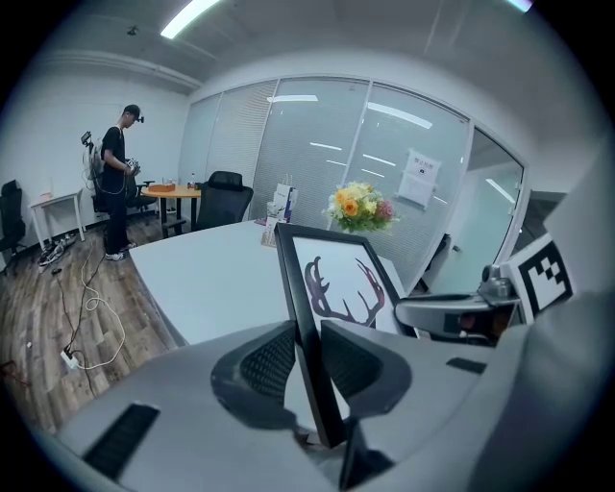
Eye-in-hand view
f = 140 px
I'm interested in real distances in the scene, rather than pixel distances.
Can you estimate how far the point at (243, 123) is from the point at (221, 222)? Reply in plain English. 1.5m or so.
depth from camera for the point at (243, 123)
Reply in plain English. It's 1.6m away.
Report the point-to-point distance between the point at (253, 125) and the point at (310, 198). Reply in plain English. roughly 1.3m
